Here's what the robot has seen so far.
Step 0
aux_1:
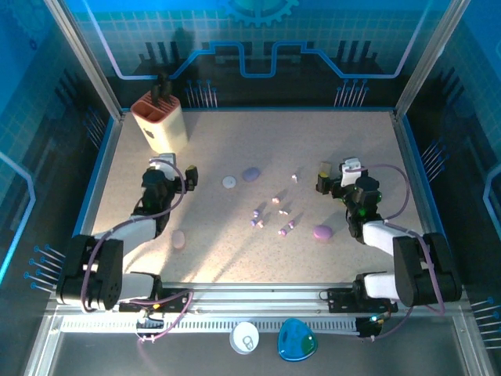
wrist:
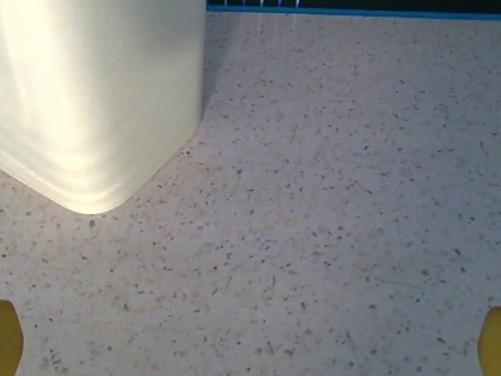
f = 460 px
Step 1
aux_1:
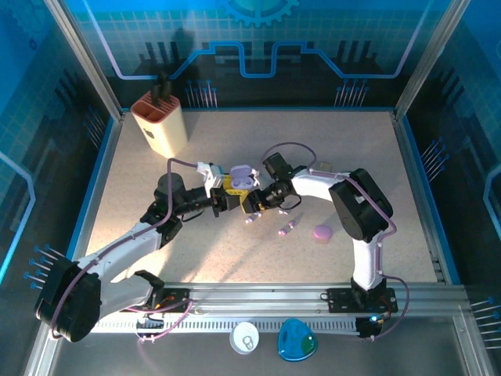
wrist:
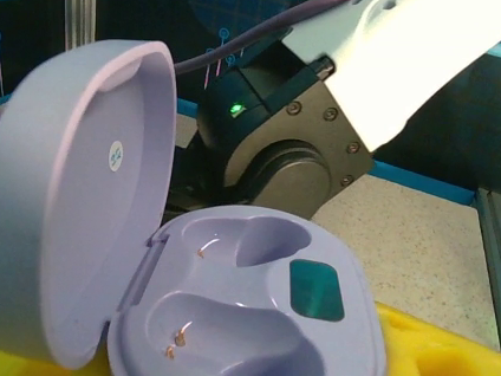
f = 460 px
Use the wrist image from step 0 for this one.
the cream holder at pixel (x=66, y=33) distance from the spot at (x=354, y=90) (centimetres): 24.1
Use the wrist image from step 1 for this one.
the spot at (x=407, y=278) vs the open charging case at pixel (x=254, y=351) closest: open charging case at pixel (x=254, y=351)
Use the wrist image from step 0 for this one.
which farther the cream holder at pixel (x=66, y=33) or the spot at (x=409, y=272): spot at (x=409, y=272)
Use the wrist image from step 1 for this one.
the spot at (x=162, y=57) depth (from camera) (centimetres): 7.9
